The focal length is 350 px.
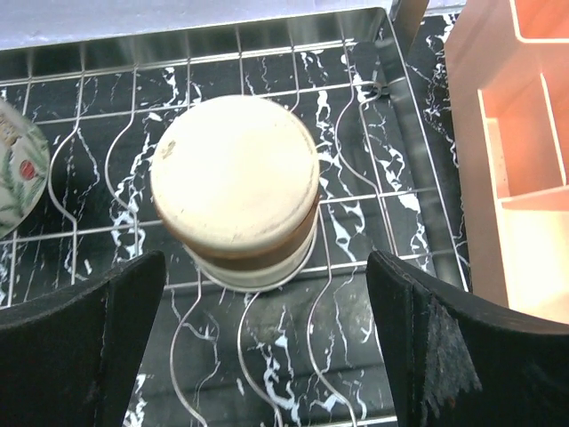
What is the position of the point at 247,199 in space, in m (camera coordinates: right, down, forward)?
(-0.014, -0.006, 0.128)

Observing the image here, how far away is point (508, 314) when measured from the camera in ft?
0.26

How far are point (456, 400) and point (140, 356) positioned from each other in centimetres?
10.0

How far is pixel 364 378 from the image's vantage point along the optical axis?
230mm

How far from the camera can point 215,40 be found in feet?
0.80

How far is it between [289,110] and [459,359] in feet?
0.81

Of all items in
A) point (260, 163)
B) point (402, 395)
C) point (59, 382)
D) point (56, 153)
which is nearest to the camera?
point (59, 382)

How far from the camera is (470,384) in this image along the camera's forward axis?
0.07m

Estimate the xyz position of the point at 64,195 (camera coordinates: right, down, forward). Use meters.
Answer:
(-0.174, -0.017, 0.273)

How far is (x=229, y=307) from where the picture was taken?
0.805ft

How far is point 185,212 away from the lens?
0.13 metres

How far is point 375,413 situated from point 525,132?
8.38 inches

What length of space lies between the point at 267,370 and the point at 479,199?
0.18 metres

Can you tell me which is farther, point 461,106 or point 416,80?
point 416,80

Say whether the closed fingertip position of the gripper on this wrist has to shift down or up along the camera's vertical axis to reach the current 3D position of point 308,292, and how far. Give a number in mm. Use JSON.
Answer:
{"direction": "down", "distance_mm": 36}

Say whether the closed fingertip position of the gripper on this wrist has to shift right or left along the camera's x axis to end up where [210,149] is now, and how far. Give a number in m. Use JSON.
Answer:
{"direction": "left", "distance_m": 0.020}

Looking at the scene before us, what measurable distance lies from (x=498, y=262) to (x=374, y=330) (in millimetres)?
89

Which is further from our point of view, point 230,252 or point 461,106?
point 461,106

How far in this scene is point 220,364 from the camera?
0.23 meters

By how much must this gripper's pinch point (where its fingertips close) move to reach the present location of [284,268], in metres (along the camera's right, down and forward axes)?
(0.008, 0.008, 0.021)

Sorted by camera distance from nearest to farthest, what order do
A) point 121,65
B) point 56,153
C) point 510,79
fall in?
point 510,79 → point 121,65 → point 56,153

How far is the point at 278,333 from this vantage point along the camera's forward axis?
0.786 feet

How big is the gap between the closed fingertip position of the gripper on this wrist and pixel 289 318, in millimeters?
108

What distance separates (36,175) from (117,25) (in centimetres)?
16.7

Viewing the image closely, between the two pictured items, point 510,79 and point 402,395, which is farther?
point 510,79

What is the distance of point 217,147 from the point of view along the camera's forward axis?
0.436 ft

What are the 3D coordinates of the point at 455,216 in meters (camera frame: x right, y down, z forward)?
(0.128, 0.000, 0.260)
